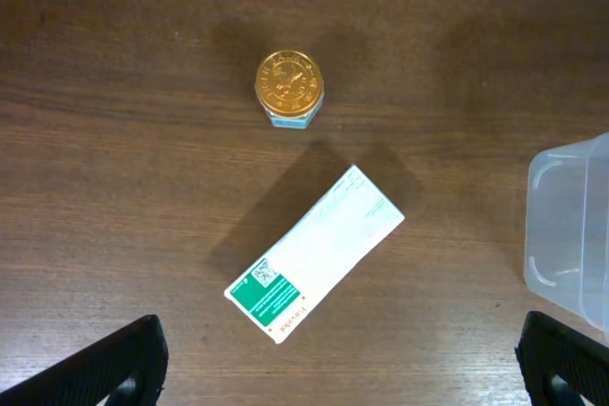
Input: How far back from the lens is the gold lid?
Output: 8.5 inches.
Input: Looking at the gold lid, how wide is it?
Output: 1.5 inches.
